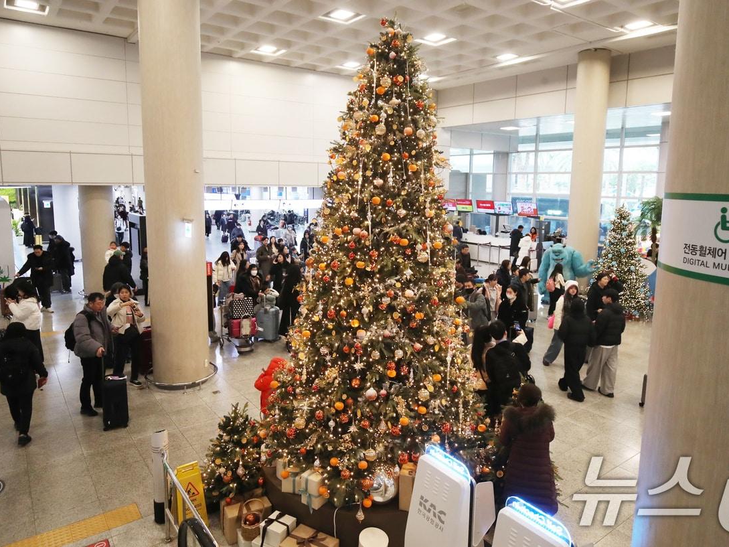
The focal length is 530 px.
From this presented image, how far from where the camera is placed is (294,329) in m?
4.86

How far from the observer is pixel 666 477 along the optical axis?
2.30 m

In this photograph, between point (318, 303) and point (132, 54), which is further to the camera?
point (132, 54)

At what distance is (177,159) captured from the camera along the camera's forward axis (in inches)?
299

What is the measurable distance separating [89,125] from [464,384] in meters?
10.7

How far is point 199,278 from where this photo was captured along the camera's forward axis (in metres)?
8.04

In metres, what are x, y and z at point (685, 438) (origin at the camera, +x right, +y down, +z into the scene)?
(1.32, 0.68, 2.18)

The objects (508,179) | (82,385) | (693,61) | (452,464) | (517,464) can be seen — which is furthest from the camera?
(508,179)

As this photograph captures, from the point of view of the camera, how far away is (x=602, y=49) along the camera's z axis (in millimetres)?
12533

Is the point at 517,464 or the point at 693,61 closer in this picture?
the point at 693,61

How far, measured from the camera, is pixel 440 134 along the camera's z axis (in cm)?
1805

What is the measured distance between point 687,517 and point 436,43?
467 inches

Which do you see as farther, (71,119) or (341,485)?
(71,119)

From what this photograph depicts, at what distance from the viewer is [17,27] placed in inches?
425

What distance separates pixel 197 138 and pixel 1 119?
5.87m

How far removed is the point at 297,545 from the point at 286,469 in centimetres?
61

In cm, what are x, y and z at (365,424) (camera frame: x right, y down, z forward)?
(1, 123, 435)

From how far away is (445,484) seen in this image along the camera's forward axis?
2.65 m

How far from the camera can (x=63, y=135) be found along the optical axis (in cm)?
1150

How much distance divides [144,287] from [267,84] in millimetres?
6109

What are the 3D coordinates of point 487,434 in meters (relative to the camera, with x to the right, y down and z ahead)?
(1.13, 1.47, 4.87)

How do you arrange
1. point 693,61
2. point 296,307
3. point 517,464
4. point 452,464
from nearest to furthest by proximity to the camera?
point 693,61, point 452,464, point 517,464, point 296,307

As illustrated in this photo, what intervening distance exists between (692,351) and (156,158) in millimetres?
7161
